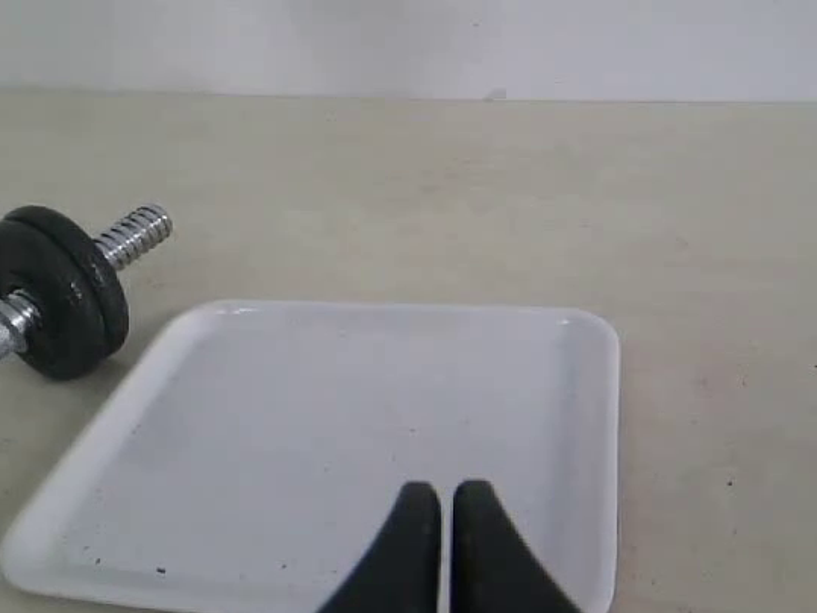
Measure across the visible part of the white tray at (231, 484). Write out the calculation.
Physical size ≈ 26.7 cm
Edges: (60, 464), (616, 478)
Size in the image = √((616 − 60)² + (478 − 464)²) = 556 px
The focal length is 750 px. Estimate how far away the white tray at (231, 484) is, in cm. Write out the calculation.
Depth = focal length × physical size ÷ size in the image = 750 × 26.7 ÷ 556 = 36.0 cm
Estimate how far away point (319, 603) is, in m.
0.296
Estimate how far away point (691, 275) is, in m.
0.436
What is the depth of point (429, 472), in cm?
34.2
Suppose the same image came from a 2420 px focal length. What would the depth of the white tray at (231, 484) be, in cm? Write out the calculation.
Depth = focal length × physical size ÷ size in the image = 2420 × 26.7 ÷ 556 = 116.2 cm
